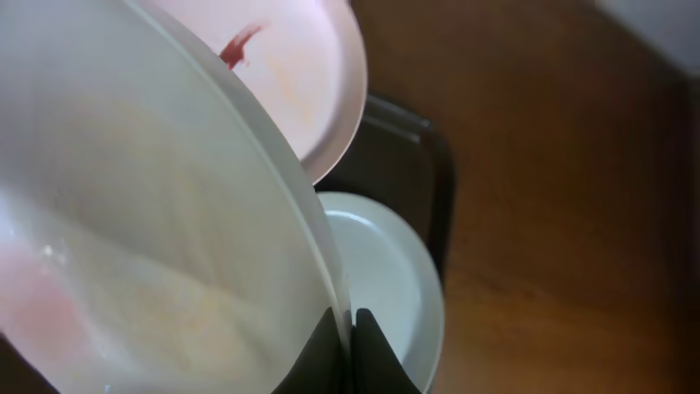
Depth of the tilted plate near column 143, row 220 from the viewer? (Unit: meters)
approx. 0.117 m
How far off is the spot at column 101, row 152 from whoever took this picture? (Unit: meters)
approx. 0.111 m
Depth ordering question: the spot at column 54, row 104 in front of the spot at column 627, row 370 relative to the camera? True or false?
true
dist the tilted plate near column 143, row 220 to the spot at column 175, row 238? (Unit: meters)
approx. 0.012 m
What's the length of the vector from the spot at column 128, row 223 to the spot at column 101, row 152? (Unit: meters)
approx. 0.025 m
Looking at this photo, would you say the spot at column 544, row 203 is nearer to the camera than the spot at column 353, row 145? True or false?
false
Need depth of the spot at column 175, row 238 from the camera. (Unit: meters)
approx. 0.116 m
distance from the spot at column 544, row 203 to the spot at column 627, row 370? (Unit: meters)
approx. 0.236 m
